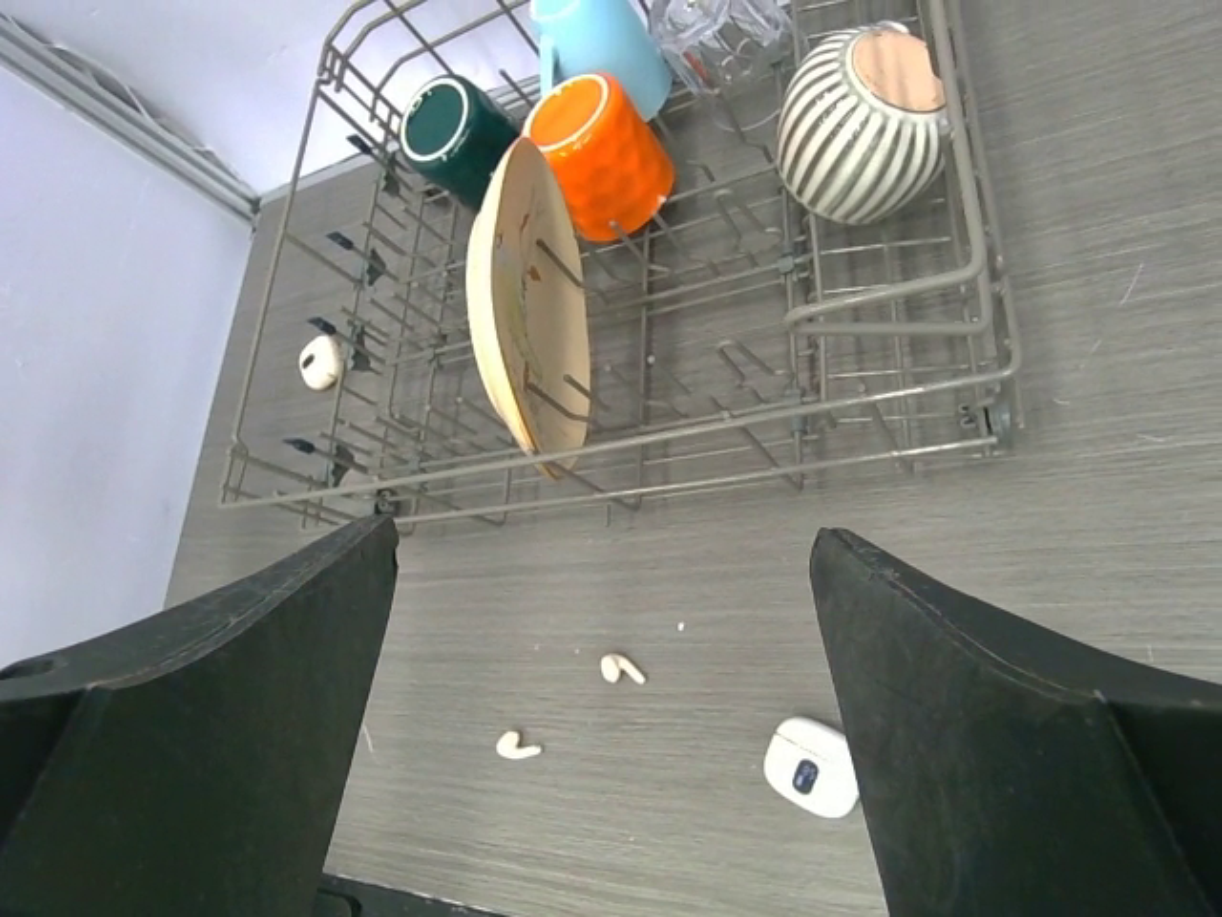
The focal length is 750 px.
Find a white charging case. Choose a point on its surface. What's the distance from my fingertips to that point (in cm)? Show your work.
Where the fingertips would meet: pixel (599, 548), depth ≈ 14.9 cm
White charging case: pixel (808, 763), depth ≈ 40.9 cm
Ahead = object depth - fingertip depth = 40.9 - 14.9 = 26.0 cm
Right of the fingertips ≈ 11.0 cm
Down from the fingertips ≈ 15.0 cm
Total distance = √(ahead² + right² + down²) = √(26.0² + 11.0² + 15.0²) = 32.0 cm
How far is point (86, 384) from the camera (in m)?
0.787
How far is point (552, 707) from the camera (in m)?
0.518
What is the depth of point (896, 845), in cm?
10.5
